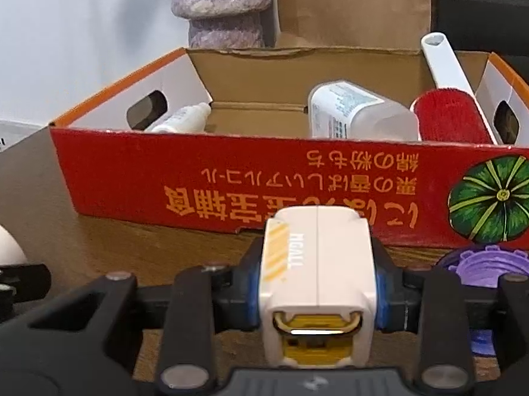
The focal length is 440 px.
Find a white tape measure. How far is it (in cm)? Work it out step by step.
Position in the image: (316, 267)
Edge pixels: (258, 286), (376, 286)
Span in pixels = 376 - 258 = 118 px
Physical span ≈ 2.9 cm
Depth = focal length · physical span / span in pixels = 440 · 2.9 / 118 = 10.8 cm
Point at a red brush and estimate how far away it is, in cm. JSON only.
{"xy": [450, 115], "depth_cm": 30.6}
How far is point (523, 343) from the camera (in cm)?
6.5
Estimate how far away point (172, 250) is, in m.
0.26
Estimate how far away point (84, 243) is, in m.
0.26
